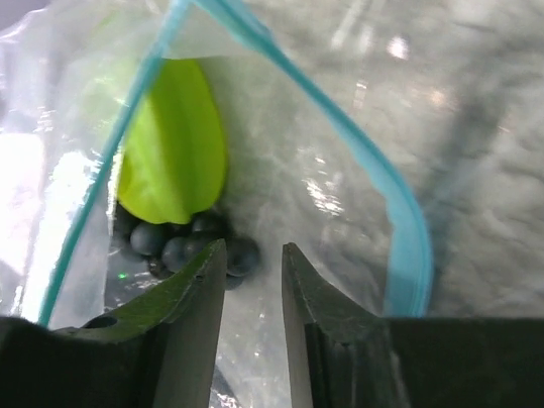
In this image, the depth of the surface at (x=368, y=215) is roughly 4.9 inches.
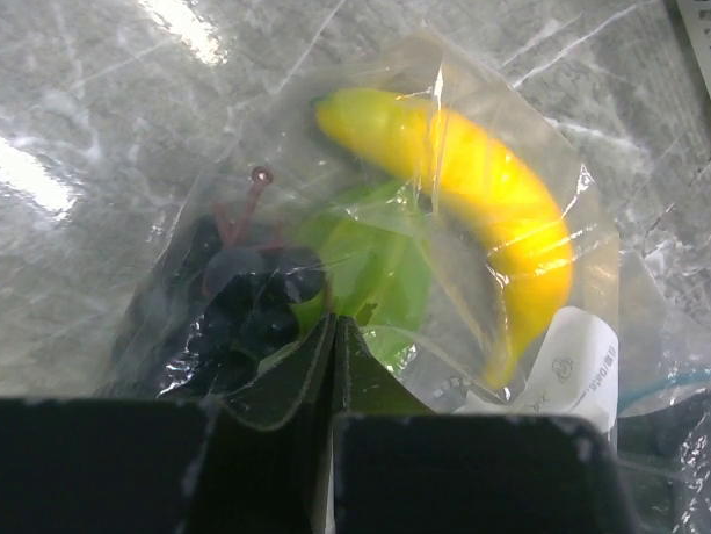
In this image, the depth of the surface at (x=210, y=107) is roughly 6.3 inches.
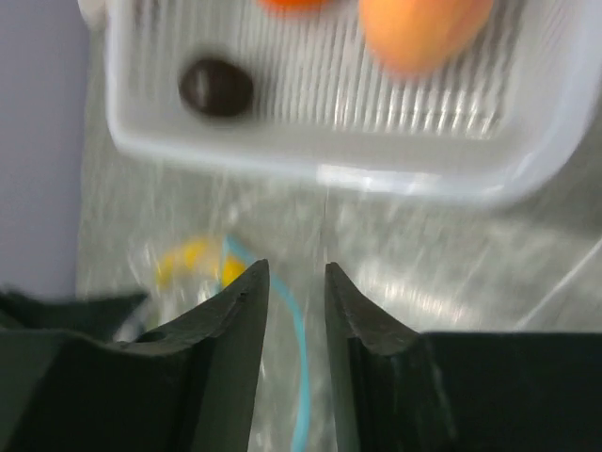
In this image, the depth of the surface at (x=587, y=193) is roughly 8.0 inches.
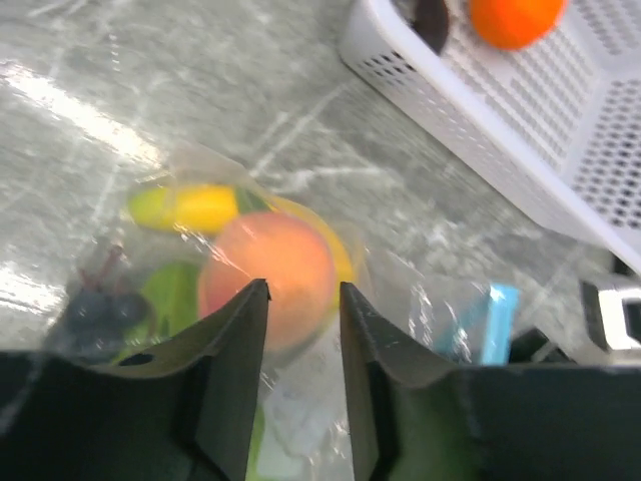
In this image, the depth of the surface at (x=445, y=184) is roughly 13.4 inches.
